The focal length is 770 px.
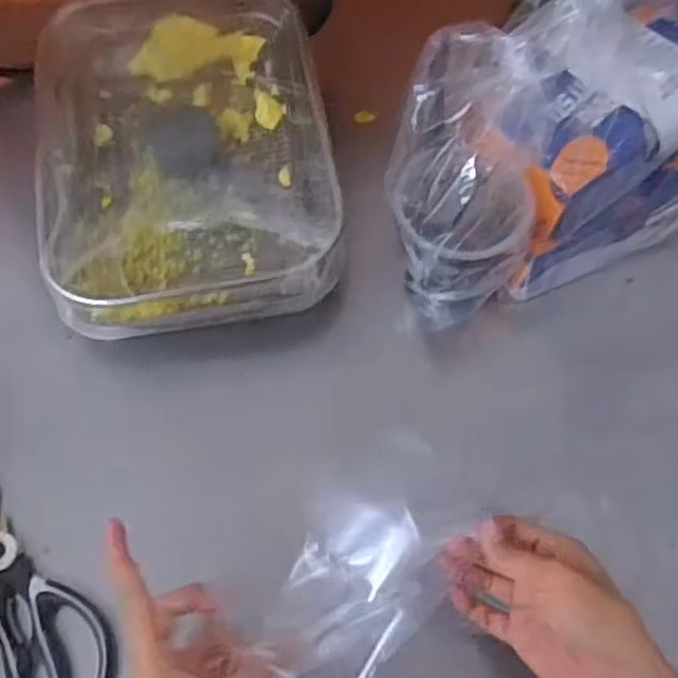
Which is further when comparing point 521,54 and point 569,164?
point 569,164

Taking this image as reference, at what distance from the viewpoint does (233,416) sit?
23.91 inches

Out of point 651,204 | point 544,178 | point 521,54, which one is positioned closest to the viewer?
point 521,54

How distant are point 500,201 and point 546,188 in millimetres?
39

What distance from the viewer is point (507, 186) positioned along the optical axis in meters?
0.49

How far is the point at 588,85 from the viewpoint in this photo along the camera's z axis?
1.768ft

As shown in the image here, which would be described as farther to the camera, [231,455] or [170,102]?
[170,102]

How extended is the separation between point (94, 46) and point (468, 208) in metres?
0.37

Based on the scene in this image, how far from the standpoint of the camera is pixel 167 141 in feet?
2.14

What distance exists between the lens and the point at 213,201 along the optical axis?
0.64 metres

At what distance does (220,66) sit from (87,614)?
0.44 metres

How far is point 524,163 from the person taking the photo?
493 mm

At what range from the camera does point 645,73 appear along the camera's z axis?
55.2 cm

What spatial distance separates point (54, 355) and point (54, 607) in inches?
7.50

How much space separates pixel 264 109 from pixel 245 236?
119 millimetres

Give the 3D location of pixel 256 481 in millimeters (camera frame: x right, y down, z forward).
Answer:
(-64, 110, 600)

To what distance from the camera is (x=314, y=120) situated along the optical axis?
1.919 ft

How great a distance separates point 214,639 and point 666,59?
1.633 ft

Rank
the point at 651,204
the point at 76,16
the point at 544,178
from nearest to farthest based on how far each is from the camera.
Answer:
the point at 544,178, the point at 651,204, the point at 76,16

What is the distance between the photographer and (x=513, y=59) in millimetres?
463

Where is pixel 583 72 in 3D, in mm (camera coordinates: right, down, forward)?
(172, -188, 539)

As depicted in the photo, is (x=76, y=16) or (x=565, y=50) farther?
(x=76, y=16)

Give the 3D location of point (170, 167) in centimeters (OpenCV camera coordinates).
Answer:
(-14.1, -14.3, 64.7)
